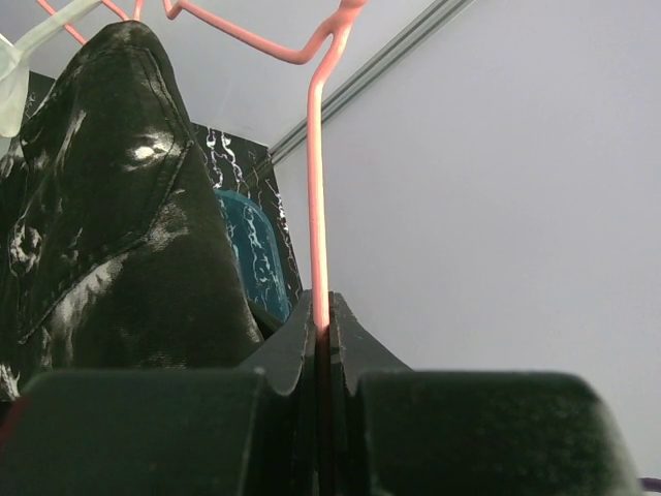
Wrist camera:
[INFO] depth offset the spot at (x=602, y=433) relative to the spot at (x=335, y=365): -5.2 cm
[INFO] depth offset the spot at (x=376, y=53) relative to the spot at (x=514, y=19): 14.6 cm
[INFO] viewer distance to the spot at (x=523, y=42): 61.1 cm
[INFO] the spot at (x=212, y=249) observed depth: 18.8 cm
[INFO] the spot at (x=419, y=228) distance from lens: 71.1 cm
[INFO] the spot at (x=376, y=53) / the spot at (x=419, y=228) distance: 35.1 cm
